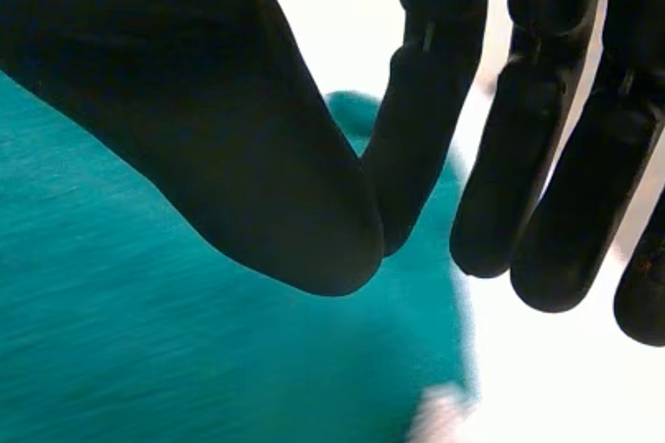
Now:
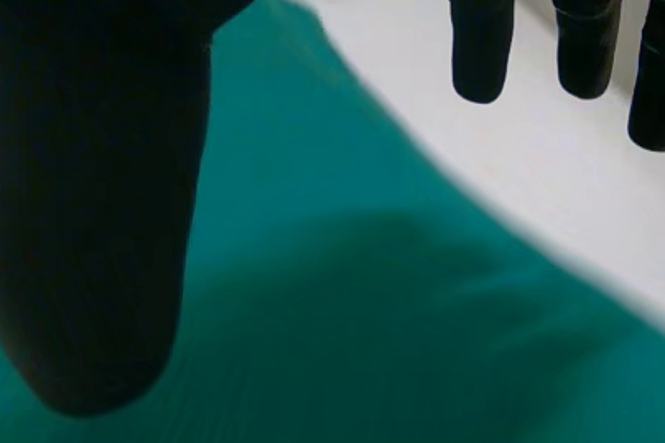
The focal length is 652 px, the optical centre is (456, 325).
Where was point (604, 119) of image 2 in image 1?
out of view
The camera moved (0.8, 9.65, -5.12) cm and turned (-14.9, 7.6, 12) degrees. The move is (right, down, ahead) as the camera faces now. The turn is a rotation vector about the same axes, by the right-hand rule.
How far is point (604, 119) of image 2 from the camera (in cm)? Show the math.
Match in image 1: out of view, so can't triangulate
Depth ≈ 61.4 cm
